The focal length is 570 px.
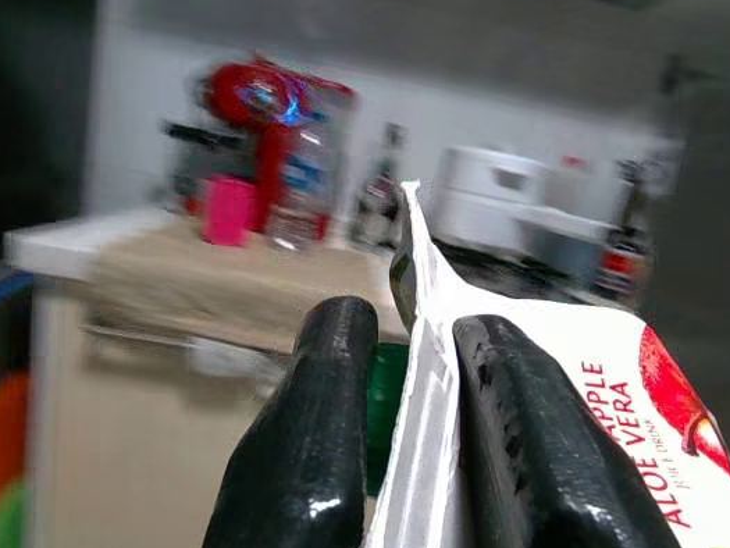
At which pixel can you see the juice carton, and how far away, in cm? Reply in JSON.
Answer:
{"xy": [576, 442], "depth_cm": 6.2}

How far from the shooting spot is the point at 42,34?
836 mm

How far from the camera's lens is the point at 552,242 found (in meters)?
0.90

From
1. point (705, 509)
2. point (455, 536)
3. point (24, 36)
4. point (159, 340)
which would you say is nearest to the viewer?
point (455, 536)

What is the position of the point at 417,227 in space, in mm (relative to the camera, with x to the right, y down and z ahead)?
(11, -10, 115)

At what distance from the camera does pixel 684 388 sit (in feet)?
0.42

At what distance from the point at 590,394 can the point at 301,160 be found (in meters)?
0.71

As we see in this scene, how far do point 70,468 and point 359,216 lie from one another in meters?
0.59

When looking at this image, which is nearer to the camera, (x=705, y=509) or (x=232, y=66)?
(x=705, y=509)

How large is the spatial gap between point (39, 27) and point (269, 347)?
0.63 metres

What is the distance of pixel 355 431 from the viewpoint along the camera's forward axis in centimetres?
6.2

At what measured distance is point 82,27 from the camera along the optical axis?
916 millimetres

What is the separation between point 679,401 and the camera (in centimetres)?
12.5

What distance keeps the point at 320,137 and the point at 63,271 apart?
1.266 ft

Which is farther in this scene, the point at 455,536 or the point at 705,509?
the point at 705,509

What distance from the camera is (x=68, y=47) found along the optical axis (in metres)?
0.89

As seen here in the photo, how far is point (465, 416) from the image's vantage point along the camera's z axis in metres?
0.09

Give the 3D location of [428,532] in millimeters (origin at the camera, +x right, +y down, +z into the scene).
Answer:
(8, 34, 72)
